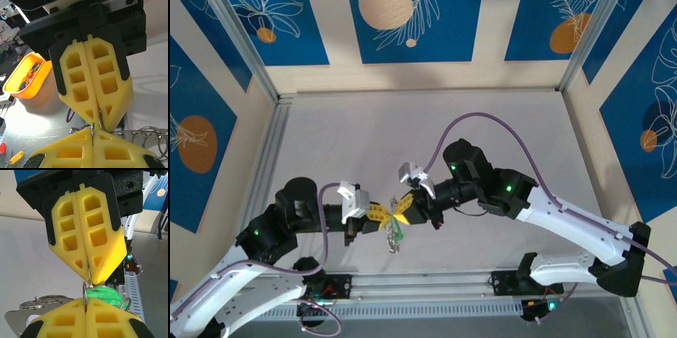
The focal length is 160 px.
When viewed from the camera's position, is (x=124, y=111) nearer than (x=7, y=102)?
Yes

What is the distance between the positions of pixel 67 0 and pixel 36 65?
706 millimetres

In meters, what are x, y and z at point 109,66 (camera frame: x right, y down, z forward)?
(0.018, -0.011, 0.105)

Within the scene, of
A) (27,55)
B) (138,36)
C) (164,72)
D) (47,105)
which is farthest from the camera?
(27,55)

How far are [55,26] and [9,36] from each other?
1196 mm

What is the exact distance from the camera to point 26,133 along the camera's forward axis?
55.7 cm

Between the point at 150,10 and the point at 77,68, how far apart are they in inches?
23.24

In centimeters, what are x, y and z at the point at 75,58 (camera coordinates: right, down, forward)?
(-0.6, -1.8, 11.1)

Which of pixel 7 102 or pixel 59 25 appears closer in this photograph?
pixel 59 25

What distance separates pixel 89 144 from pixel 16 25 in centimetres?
130.3

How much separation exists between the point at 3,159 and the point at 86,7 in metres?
0.580

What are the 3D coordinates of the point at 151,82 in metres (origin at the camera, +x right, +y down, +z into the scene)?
(0.208, -0.003, 0.471)

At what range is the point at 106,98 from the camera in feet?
0.326

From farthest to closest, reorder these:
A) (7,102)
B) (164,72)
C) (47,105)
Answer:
(7,102)
(47,105)
(164,72)

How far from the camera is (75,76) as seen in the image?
10.9 centimetres

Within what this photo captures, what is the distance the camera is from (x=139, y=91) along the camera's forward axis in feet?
1.548

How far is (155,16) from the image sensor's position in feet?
1.919

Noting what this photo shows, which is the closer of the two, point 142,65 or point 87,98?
point 87,98

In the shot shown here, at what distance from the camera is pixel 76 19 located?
0.376ft

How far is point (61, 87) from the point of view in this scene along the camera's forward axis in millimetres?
107

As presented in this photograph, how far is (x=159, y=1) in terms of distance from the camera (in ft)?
1.770

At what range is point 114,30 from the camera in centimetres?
10.2

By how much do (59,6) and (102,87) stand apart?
0.251ft
